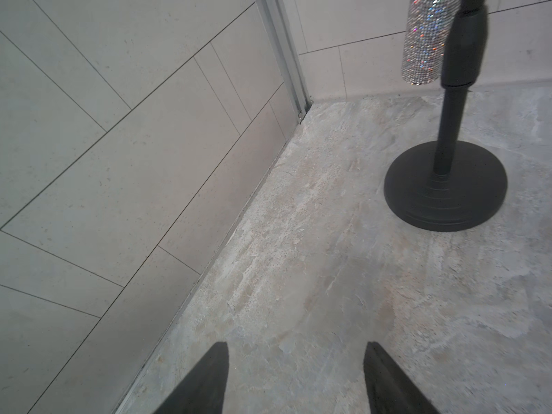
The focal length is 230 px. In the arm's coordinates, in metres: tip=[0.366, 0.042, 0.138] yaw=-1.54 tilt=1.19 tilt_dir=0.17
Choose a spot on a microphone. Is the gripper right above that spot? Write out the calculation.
Microphone: pixel (423, 40)
Spot straight below the gripper: (346, 390)
Gap right in the image ≈ 0.119 m
Gap up in the image ≈ 0.208 m
Image right, in the arm's axes = (cos(yaw), sin(yaw)) = (cos(-1.54), sin(-1.54)) = (0.031, -1.000)
Image up, in the arm's axes = (-sin(yaw), cos(yaw)) = (1.000, 0.031)
Move = gap right × image right + gap up × image up = 0.119 × (0.031, -1.000) + 0.208 × (1.000, 0.031) = (0.212, -0.113) m
New position = tip + move = (0.366, 0.042) + (0.212, -0.113) = (0.578, -0.071) m
Distance to move = √(0.212² + (-0.113)²) = 0.240 m
Lined up (within 0.02 m)? 0.240 ≥ 0.02, so no
